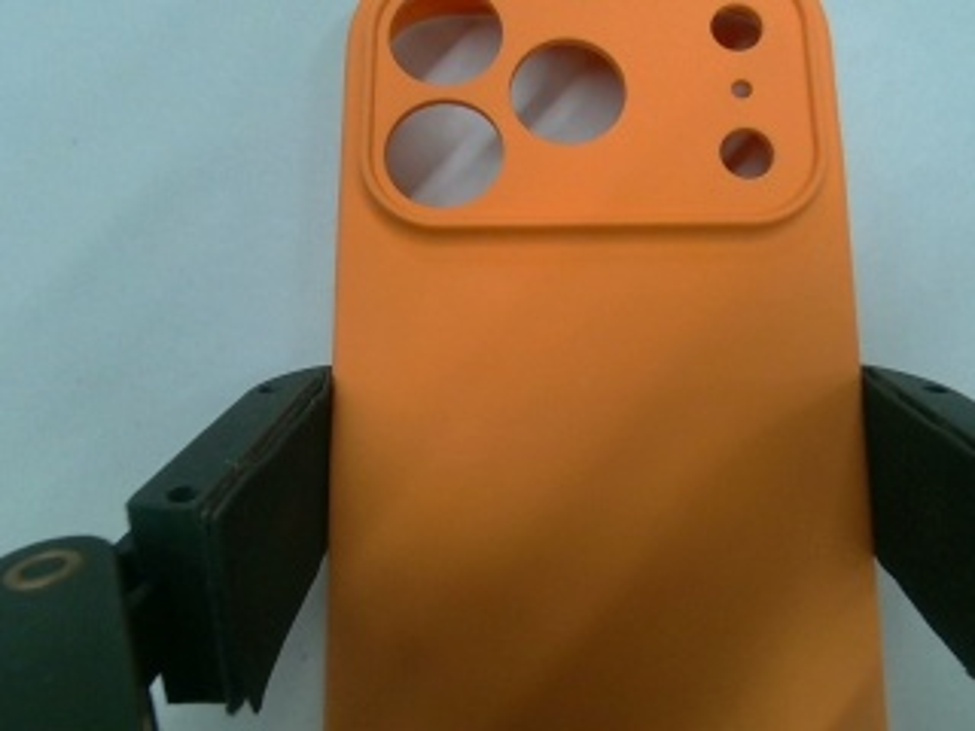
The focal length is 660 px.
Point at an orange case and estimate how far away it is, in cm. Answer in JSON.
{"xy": [601, 555], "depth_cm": 8.1}
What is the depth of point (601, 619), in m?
0.080
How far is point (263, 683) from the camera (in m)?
0.068
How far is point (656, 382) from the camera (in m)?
0.084
